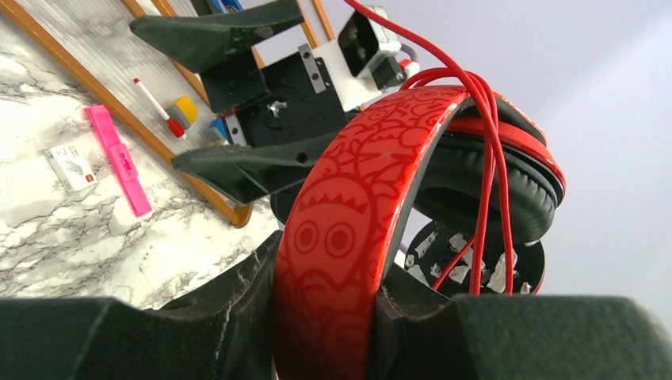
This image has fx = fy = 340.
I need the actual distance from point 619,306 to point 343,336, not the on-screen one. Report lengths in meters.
0.064 m.
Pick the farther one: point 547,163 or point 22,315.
Point 547,163.
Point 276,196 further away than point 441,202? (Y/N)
Y.
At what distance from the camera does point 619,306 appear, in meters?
0.034 m.
